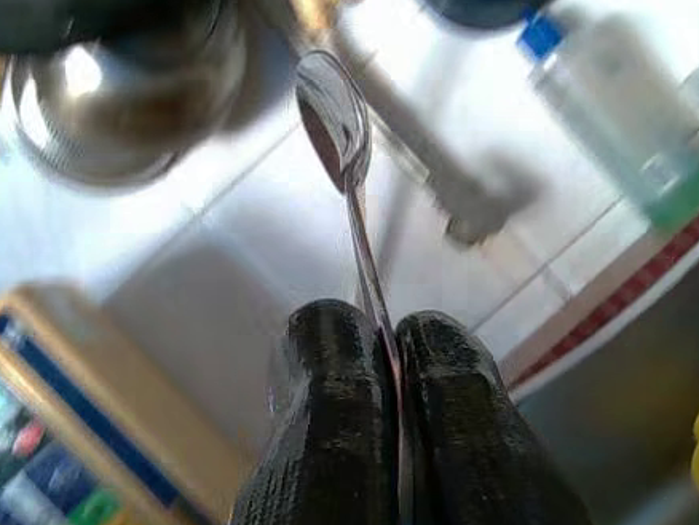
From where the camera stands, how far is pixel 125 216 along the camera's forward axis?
1.867ft

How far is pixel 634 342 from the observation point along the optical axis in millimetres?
465

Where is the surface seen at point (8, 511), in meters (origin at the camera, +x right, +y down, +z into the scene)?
(-0.215, 0.157, 0.392)

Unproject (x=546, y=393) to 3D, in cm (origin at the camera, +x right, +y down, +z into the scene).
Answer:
(14.3, 9.6, 46.7)

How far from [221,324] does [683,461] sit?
384mm

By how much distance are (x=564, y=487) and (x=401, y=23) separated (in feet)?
1.824

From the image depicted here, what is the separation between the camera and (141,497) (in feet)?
1.299

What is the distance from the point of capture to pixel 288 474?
0.198 feet

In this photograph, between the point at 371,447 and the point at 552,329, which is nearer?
the point at 371,447

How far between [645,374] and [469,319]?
15.1 centimetres

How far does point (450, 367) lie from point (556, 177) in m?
0.523

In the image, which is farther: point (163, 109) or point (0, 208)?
point (0, 208)

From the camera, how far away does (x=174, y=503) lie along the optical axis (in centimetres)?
39.7

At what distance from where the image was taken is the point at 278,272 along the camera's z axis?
1.864 ft

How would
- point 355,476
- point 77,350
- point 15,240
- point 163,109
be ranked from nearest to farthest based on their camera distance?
point 355,476 < point 77,350 < point 163,109 < point 15,240

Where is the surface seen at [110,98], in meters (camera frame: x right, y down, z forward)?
(-0.172, -0.118, 0.471)

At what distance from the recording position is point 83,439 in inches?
15.65

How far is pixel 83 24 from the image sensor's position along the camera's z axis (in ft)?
1.436

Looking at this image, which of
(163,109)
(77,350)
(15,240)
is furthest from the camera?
(15,240)

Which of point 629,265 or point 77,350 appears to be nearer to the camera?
point 77,350

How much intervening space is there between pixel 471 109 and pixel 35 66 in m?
0.346

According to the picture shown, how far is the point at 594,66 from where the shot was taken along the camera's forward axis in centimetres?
51.0

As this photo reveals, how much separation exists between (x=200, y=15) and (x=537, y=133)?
0.292 meters
